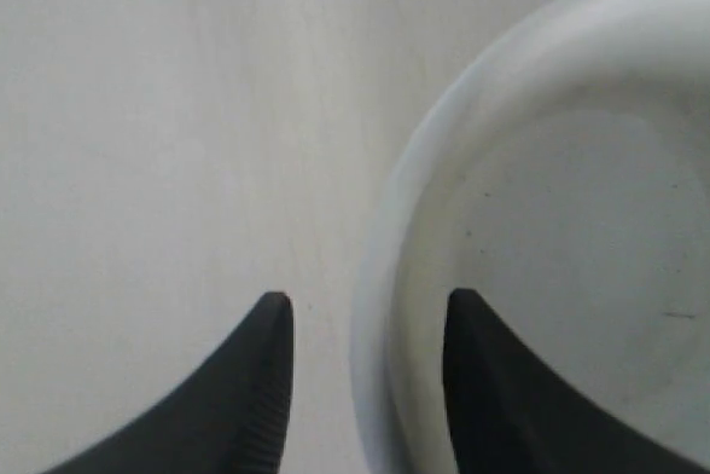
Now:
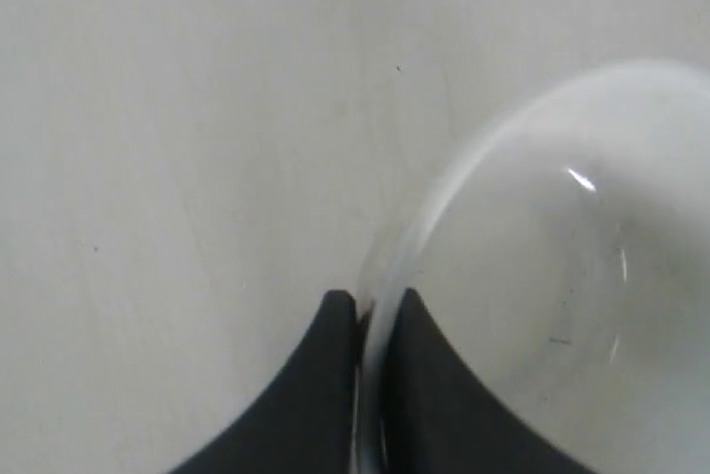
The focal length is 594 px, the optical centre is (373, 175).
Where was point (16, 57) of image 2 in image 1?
[174, 8]
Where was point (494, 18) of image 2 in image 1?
out of view
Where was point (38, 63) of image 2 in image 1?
[205, 20]
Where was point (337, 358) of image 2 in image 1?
on the gripper
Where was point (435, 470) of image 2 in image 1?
on the gripper
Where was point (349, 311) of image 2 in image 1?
on the gripper
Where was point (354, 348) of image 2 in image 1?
on the gripper
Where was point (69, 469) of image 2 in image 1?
out of view
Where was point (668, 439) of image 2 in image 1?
out of view
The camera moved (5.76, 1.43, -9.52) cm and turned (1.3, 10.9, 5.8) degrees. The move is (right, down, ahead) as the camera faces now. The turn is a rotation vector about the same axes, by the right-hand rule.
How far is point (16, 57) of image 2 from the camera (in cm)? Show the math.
In image 1: (174, 8)
Lens distortion: small
With the camera's turn undone = (174, 8) rotated by (-1.3, -10.9, -5.8) degrees = (23, 37)
Shift in y = 37 - 57 = -20 px
Pixels from centre = 37 - 175 = -138 px
Depth = (focal length × move down - pixels from centre × move ahead) / shift = (594 × 1.43 - (-138) × (-9.52)) / (-20) = (849.42 - 1313.76) / (-20) = -464.34 / (-20) = 23.2 cm
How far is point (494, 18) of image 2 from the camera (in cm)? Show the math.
In image 1: out of view, so can't triangulate
Depth by eye ≈ 29.3 cm
